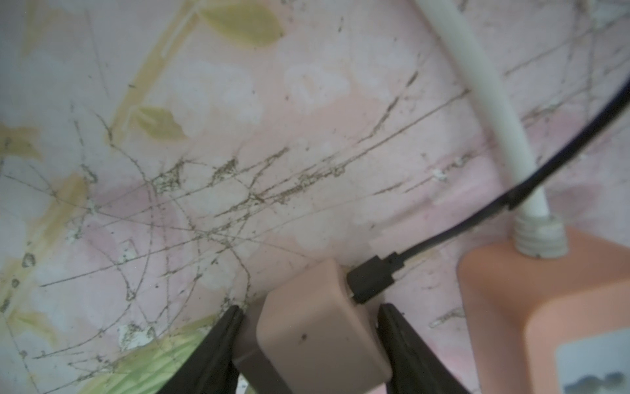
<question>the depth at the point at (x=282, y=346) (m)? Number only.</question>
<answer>0.070</answer>
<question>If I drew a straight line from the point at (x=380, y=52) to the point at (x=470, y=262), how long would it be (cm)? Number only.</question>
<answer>8.3</answer>
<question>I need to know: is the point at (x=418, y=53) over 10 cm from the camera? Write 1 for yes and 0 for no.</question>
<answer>0</answer>
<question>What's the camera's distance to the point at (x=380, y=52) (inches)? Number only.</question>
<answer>3.1</answer>
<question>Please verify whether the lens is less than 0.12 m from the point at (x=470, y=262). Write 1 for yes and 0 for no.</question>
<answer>1</answer>
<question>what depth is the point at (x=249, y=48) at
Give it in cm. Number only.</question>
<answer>8.2</answer>
